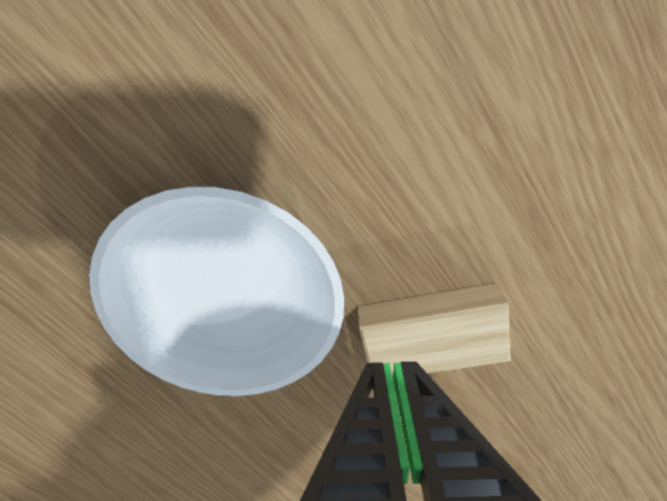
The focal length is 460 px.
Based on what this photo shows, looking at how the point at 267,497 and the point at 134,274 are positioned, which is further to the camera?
the point at 267,497

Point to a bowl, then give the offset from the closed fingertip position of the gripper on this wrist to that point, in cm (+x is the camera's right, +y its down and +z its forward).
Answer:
(216, 291), offset (-5.8, -1.7, 4.6)

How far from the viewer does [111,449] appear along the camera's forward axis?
0.718ft

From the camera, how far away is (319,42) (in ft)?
0.436

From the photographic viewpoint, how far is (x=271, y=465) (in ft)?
0.733

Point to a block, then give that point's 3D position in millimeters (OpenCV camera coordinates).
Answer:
[439, 329], at (38, 28, 164)

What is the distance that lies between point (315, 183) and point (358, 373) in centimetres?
8.6

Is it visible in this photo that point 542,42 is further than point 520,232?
No

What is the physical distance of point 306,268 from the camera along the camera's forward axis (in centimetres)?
16.1

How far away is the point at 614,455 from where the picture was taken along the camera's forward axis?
0.218m

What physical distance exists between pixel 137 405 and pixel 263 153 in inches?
5.15

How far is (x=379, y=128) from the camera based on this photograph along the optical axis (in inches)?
5.69

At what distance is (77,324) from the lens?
18.3 cm

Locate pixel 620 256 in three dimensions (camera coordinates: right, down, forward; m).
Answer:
(0.103, 0.002, 0.166)

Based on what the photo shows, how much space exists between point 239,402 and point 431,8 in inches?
6.60

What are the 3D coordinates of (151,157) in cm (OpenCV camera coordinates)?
(-5.9, -3.0, 15.0)

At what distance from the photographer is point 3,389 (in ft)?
0.658

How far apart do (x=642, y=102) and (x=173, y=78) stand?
0.141m
